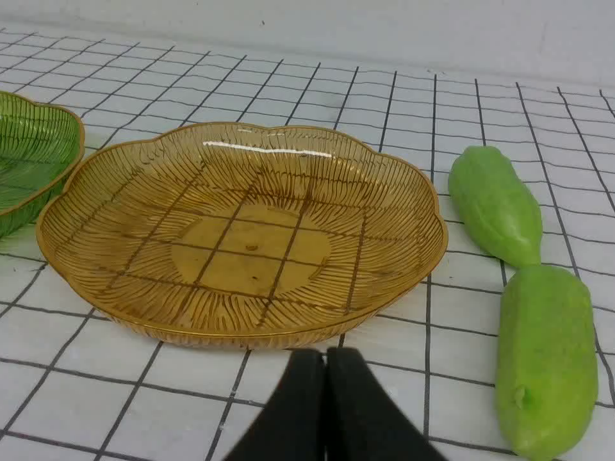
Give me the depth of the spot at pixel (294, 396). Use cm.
9.3 cm
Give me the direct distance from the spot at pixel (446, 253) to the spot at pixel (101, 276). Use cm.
22.7 cm
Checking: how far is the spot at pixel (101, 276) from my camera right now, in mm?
350 mm
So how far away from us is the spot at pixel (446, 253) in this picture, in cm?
40.4 cm
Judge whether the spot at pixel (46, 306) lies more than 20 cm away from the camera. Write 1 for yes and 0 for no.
1
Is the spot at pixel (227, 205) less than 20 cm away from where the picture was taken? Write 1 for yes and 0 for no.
0
